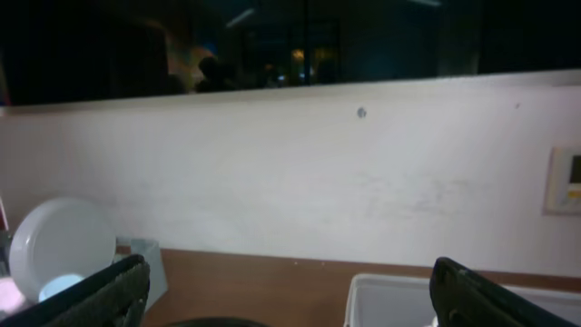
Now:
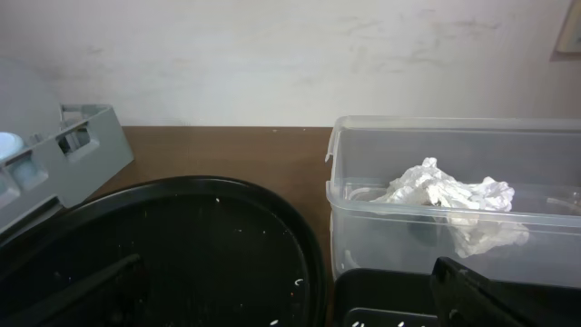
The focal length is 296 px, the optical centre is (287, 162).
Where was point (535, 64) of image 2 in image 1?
[530, 218]
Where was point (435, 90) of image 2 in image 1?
[442, 234]
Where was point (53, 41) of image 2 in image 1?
[116, 176]
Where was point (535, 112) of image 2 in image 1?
[541, 259]
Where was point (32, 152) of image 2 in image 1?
hidden
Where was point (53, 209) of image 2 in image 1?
out of view
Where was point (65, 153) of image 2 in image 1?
hidden
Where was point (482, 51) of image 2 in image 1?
[480, 204]
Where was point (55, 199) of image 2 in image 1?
out of view
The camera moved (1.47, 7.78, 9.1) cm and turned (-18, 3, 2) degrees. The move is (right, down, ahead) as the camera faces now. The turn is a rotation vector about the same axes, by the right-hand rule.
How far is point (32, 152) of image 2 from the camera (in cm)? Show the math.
Same point in image 1: hidden, so can't triangulate
Depth by eye ≈ 37.0 cm
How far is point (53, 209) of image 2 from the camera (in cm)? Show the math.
Same point in image 1: out of view, so can't triangulate
Depth by eye ≈ 39.5 cm
